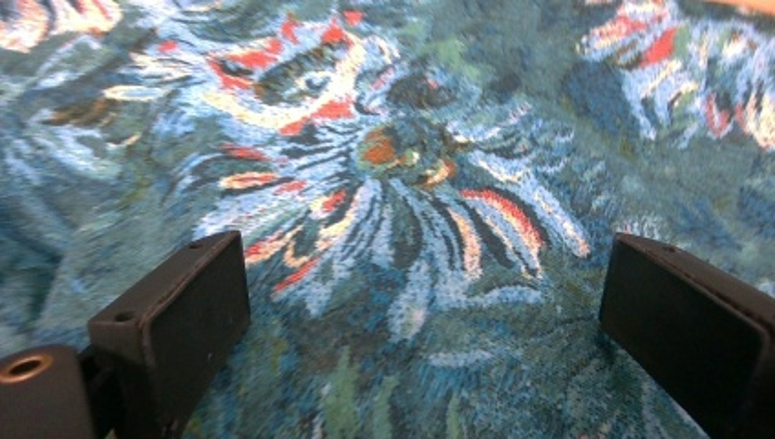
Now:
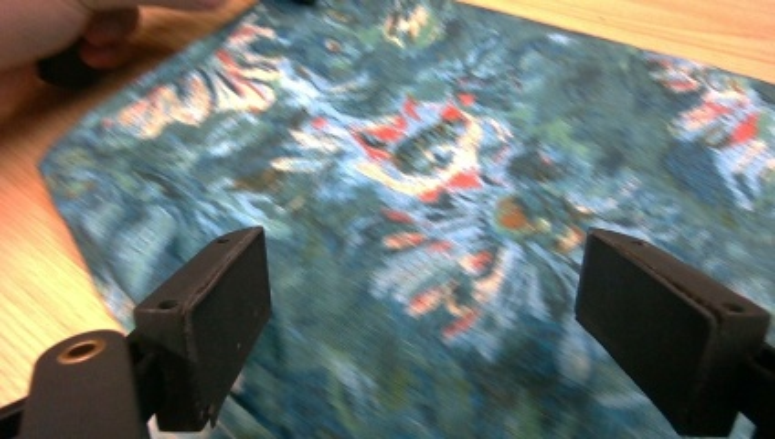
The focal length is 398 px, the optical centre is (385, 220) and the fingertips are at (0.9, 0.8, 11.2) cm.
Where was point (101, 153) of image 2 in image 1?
out of view
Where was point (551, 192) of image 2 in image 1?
[429, 121]
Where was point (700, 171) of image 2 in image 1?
[605, 95]
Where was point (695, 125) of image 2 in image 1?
[604, 42]
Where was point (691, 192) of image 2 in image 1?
[591, 120]
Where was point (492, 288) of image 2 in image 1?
[337, 232]
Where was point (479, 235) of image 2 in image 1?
[338, 171]
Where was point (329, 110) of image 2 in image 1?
[183, 33]
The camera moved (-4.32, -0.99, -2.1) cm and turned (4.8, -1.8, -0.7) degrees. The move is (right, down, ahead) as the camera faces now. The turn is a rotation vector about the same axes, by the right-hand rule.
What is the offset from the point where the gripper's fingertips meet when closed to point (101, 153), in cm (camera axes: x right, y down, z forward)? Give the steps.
In image 1: out of view, so can't triangulate
Depth ≈ 16.3 cm
Right of the camera ≈ -11.8 cm
Down from the camera ≈ -2.8 cm
From the fingertips = (right, down, depth) - fingertips = (-11.8, -2.8, 16.3) - (0.9, 0.8, 11.2) = (-12.7, -3.6, 5.1) cm
If I closed now, would that point be between the fingertips? no
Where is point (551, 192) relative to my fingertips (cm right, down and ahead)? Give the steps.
In image 1: (429, 121)
Lens distortion: small
Corrected for the turn = (429, 121) rotated by (-4.8, 1.8, 0.7) degrees = (442, 156)
Disparity in x = 442 - 551 = -109 px
Pixels from centre = 442 - 385 = 57 px
Depth = (focal length * move right - pixels from centre * move ahead) / disparity = (398 * (-4.32) - 57 * (-2.1)) / (-109) = (-1719.36 - (-119.7)) / (-109) = -1599.66 / (-109) = 14.7 cm
Right of the camera = (x - centre x) * depth / focal length = (551 - 385) * 14.7 / 398 = 6.1 cm
Down from the camera = (y - centre y) * depth / focal length = (192 - 220) * 14.7 / 398 = -1.0 cm
From the fingertips = (right, down, depth) - fingertips = (6.1, -1.0, 14.7) - (0.9, 0.8, 11.2) = (5.2, -1.8, 3.5) cm
If I closed now, would that point be between the fingertips? no
